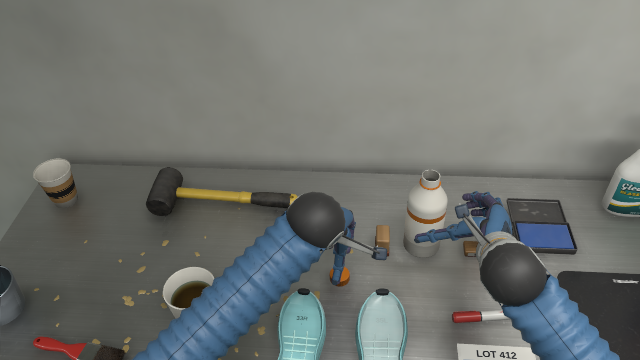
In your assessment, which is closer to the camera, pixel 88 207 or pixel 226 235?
pixel 226 235

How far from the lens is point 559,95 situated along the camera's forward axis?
110.2cm

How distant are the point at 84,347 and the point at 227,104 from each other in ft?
1.797

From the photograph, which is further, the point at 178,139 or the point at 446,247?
the point at 178,139

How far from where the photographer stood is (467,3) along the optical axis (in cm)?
98.8

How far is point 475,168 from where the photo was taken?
1.249 m

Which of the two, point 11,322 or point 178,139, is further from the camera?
point 178,139

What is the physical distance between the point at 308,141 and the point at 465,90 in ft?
1.163

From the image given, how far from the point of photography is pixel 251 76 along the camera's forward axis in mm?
1131

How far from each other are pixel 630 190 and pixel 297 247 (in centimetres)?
72.7

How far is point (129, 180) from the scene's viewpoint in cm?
127.2

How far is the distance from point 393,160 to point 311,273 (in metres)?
0.347

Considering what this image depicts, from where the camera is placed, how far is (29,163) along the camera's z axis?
1.355 metres

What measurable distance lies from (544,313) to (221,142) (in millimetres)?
790

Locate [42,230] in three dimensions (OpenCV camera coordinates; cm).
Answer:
(-58.6, 10.7, 116.5)

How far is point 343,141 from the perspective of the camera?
4.025 ft

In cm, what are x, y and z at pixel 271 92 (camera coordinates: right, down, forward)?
(-10.1, -18.3, 115.3)

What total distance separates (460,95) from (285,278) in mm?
580

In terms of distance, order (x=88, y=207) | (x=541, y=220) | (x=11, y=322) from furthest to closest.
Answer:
(x=88, y=207)
(x=541, y=220)
(x=11, y=322)

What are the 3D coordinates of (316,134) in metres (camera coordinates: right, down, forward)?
(-0.008, -0.101, 1.220)

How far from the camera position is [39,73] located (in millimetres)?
1169

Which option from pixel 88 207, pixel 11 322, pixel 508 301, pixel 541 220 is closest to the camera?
pixel 508 301

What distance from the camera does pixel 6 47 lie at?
113.1 cm
